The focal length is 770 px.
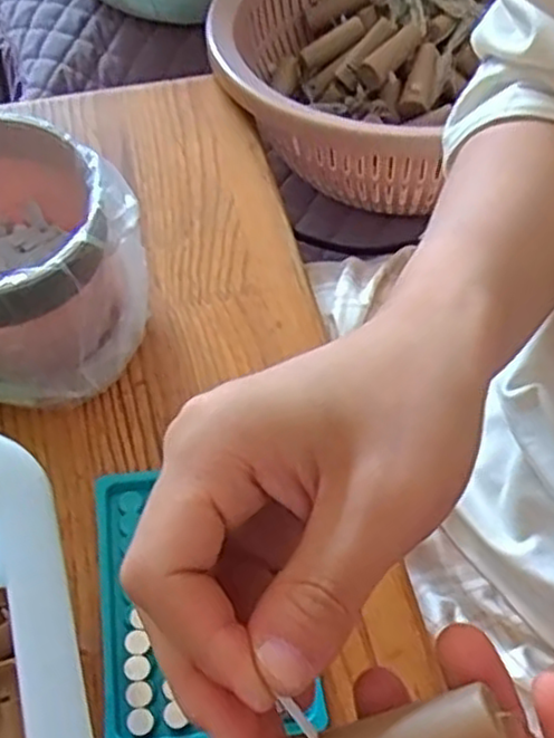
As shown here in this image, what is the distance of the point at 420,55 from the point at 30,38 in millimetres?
366

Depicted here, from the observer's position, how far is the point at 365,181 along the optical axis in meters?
0.532

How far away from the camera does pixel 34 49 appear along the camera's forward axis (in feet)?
2.421

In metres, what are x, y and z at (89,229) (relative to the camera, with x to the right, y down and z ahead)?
(-0.086, -0.062, 0.360)

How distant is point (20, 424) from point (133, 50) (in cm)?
44.8

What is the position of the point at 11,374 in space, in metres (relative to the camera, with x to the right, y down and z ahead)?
(-0.132, 0.004, 0.381)

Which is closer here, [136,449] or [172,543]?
[172,543]

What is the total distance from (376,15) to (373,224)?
158mm

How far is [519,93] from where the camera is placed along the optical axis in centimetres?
31.8

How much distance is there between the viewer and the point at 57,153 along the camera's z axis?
0.424m

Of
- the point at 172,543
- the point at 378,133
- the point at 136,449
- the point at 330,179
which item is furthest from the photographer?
the point at 330,179

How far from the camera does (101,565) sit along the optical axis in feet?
1.170

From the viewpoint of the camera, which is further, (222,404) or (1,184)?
(1,184)

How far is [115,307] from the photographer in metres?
0.421

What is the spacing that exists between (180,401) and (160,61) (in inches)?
16.34

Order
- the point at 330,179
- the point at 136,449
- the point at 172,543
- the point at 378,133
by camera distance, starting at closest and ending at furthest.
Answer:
the point at 172,543 < the point at 136,449 < the point at 378,133 < the point at 330,179

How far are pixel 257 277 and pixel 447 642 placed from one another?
31.5cm

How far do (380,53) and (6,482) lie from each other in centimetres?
45.8

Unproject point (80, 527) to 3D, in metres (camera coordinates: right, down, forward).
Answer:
(-0.098, 0.079, 0.373)

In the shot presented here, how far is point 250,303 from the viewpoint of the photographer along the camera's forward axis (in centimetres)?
44.9

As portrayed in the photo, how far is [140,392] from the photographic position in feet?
1.358

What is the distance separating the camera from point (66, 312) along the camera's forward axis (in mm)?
373

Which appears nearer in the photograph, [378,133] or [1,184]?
[1,184]
